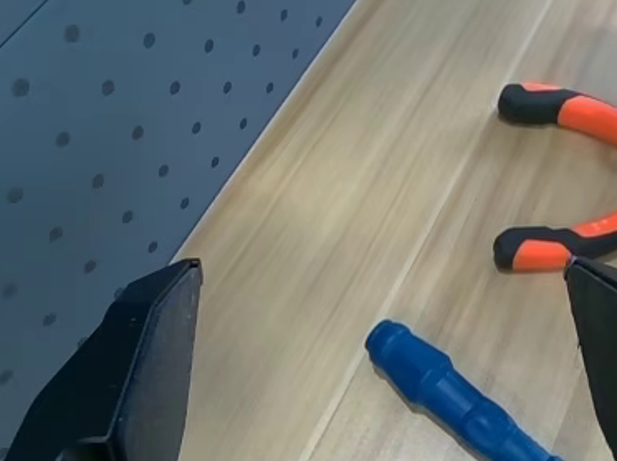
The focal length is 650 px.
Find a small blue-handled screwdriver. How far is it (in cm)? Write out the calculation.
Position in the image: (420, 370)
Endpoints: (468, 445), (501, 408)
Size in pixels = √((501 - 468)² + (445 - 408)²) = 50 px
Actual size ≈ 1.8 cm
Depth = focal length × actual size / size in pixels = 650 × 1.8 / 50 = 23.4 cm
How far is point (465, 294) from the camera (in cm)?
28.2
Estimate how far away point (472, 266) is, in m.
0.288
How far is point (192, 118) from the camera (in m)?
0.274
